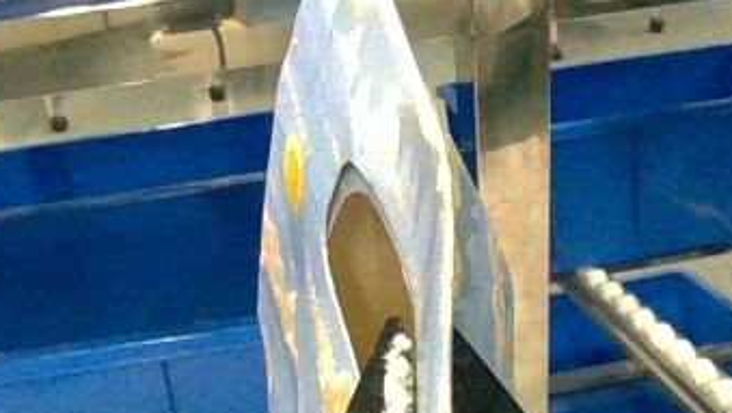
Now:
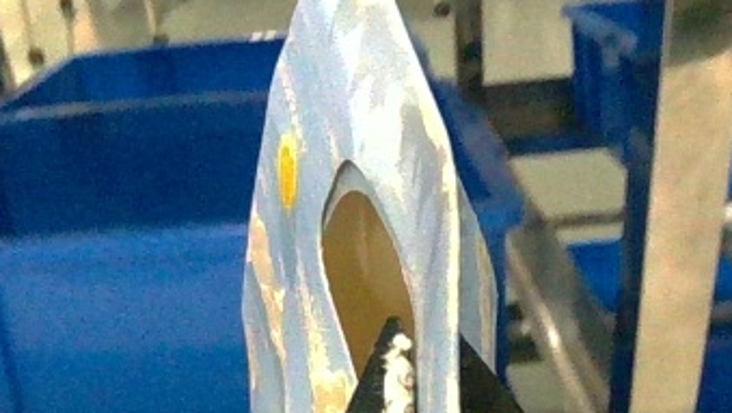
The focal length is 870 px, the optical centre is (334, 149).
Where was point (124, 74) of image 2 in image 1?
[15, 175]
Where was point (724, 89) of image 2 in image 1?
[538, 201]
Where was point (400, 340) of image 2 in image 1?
on the gripper
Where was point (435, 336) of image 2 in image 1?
on the gripper
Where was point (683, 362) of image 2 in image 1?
out of view
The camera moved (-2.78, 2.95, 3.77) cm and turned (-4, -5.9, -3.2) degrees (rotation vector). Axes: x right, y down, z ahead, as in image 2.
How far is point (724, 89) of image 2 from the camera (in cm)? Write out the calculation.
In image 1: (538, 201)
Lens distortion: small
Corrected for the turn = (538, 201) rotated by (4, 5.9, 3.2) degrees = (633, 155)
Parallax in x = 633 - 724 = -91 px
Pixels from centre = 633 - 334 = 299 px
Depth = (focal length · move right - pixels from centre · move ahead) / parallax = (870 · (-2.78) - 299 · 3.77) / (-91) = (-2418.6 - 1127.23) / (-91) = -3545.83 / (-91) = 39.0 cm
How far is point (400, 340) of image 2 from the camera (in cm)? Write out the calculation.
In image 1: it moves with the camera, so can't triangulate
Depth by eye ≈ 8.6 cm
